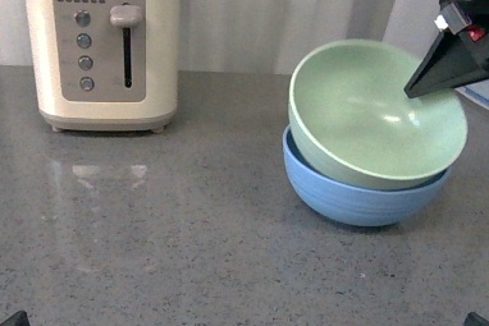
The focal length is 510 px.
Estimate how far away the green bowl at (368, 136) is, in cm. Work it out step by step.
Physical size ~ 14.0 cm
Edge pixels: (289, 114), (464, 114)
Size in the image = 464 - 289 = 175 px
Depth = focal length * physical size / size in the image = 510 * 14.0 / 175 = 40.8 cm
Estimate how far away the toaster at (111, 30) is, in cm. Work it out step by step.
Physical size ~ 14.4 cm
Edge pixels: (30, 29), (178, 31)
Size in the image = sqrt((178 - 30)**2 + (31 - 29)**2) = 148 px
Depth = focal length * physical size / size in the image = 510 * 14.4 / 148 = 49.6 cm
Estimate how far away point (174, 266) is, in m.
0.370
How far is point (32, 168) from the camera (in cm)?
48.9
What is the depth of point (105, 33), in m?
0.482
